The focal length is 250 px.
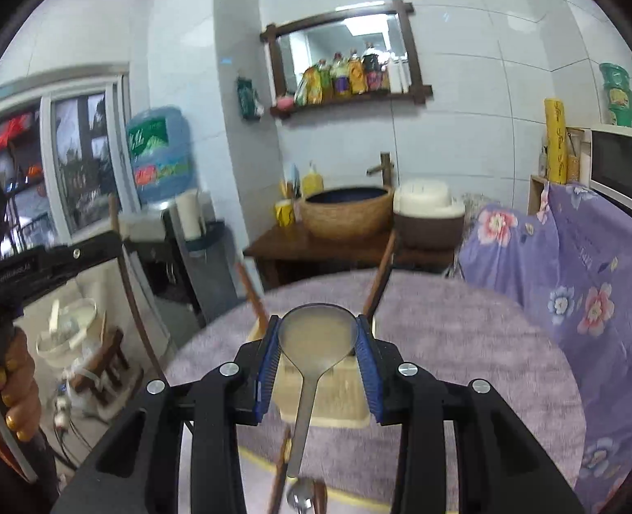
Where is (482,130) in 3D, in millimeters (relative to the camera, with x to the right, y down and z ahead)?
(752, -573, 846)

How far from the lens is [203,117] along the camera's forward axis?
0.85 m

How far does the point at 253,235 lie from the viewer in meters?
1.07

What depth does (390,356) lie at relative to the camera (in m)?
0.09

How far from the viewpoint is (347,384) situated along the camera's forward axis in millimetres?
246

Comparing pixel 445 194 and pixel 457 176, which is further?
pixel 457 176

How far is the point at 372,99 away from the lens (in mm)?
904

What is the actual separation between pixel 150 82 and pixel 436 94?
55.05 inches

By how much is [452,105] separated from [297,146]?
0.79 metres

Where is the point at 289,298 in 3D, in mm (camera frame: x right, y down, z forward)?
(-67, 104, 620)

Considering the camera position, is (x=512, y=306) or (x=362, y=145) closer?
(x=512, y=306)

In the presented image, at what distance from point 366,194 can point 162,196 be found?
33.85 inches

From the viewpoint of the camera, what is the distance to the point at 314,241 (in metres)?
0.95

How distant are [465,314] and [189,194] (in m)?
0.90

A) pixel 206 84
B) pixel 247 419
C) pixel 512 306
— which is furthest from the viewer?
pixel 206 84

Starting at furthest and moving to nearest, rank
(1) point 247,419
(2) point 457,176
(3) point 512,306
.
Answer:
1. (2) point 457,176
2. (3) point 512,306
3. (1) point 247,419

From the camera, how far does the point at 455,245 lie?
705 mm

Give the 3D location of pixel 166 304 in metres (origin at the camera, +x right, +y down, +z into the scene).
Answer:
(-0.693, 0.217, 1.006)

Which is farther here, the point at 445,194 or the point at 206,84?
the point at 206,84

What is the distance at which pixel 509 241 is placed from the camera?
23.24 inches

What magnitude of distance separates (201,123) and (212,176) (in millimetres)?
240

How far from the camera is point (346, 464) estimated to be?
24.0 cm

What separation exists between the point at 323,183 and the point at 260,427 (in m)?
1.13
